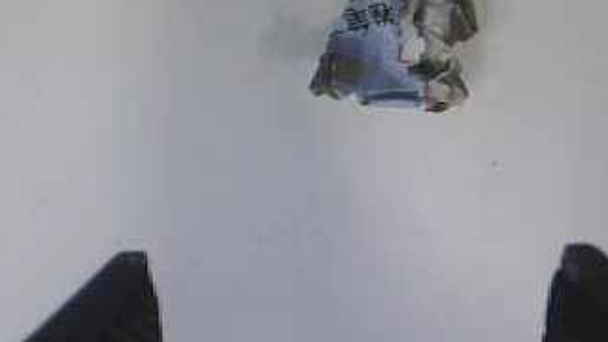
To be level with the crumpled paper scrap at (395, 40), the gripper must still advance 112 millimetres.
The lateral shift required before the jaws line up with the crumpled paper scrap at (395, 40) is 14 millimetres to the right.
